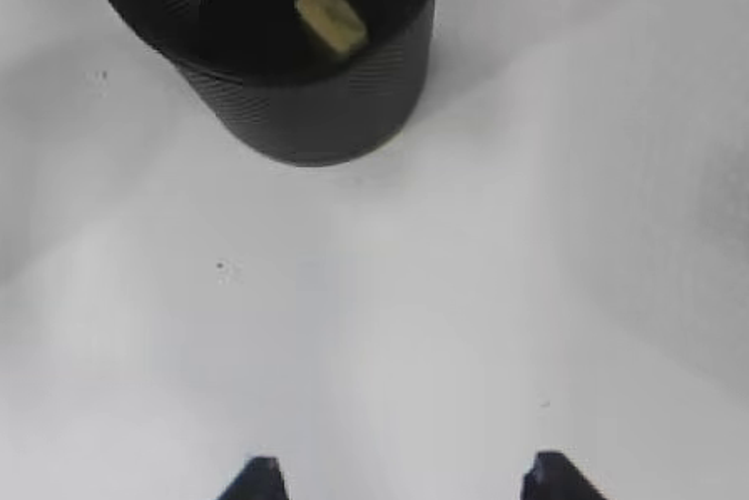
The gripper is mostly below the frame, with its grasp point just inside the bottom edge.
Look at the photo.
the pale eraser at x=330, y=19 position wrt fingertips - 1.8cm left, 4.9cm up, 16.6cm forward.
